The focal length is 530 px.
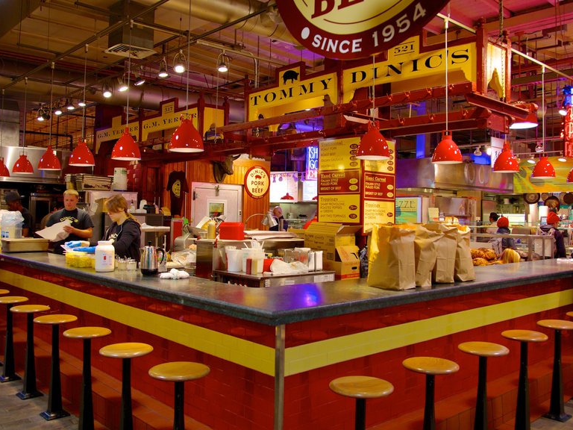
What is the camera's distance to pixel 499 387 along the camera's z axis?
447 cm

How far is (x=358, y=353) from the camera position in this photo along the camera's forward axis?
343cm

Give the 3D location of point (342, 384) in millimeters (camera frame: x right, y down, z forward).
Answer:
(290, 883, 2753)

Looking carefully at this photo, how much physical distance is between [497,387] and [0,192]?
38.9 ft

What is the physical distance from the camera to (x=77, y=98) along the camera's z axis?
40.4ft

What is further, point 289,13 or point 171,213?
point 171,213

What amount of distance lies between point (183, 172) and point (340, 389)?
983 centimetres

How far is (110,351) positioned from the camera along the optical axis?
10.4 feet

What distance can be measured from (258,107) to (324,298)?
4828mm

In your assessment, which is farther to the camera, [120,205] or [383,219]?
[383,219]

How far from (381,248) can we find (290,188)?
11.8 metres

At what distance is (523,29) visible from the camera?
8.46 meters

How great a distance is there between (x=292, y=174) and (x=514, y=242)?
7.32m

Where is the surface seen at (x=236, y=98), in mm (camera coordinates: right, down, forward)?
(-1274, -3004, 13661)

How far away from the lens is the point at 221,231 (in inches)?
204

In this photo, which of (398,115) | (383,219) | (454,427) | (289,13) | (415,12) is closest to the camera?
(415,12)

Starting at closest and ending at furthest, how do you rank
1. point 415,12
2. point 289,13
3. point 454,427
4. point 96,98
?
point 415,12, point 289,13, point 454,427, point 96,98

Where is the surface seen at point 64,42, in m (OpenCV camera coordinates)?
(-4.32, -3.35, 10.41)

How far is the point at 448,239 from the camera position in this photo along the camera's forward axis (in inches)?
160

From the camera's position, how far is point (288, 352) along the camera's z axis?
3.00 meters

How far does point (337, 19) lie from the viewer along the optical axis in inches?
113

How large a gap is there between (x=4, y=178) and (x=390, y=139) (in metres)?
9.56
